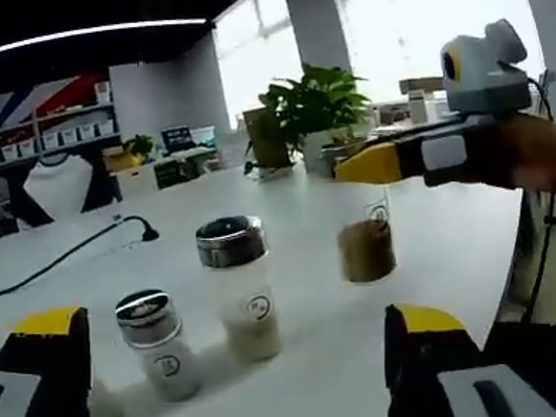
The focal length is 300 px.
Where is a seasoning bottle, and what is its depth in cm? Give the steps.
Position in the image: (232, 244)
Endpoints: (216, 294), (270, 283)
Size in the image = √((270 - 216)² + (294 - 283)²) = 55 px
True size ≈ 4.2 cm
Depth = focal length · true size / size in the image = 300 · 4.2 / 55 = 22.9 cm
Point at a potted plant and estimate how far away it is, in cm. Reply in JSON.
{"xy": [318, 110], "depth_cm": 93.1}
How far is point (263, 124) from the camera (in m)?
1.090
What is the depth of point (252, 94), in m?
3.856
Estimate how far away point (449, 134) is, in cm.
16.3
